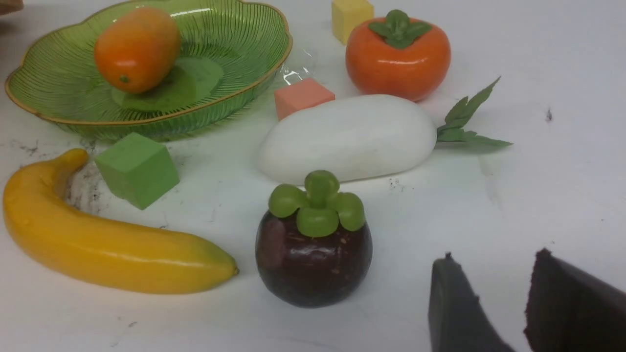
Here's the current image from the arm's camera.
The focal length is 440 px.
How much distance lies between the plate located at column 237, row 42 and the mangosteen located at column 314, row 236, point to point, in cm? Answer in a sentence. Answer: The 3D distance between the plate located at column 237, row 42 and the mangosteen located at column 314, row 236 comes to 32.0 centimetres.
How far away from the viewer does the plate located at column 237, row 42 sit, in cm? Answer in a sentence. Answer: The plate located at column 237, row 42 is at a depth of 47.2 centimetres.
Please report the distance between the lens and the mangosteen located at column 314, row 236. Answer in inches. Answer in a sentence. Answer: In this image, the depth of the mangosteen located at column 314, row 236 is roughly 8.6 inches.
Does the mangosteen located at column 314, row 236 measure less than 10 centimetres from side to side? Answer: yes
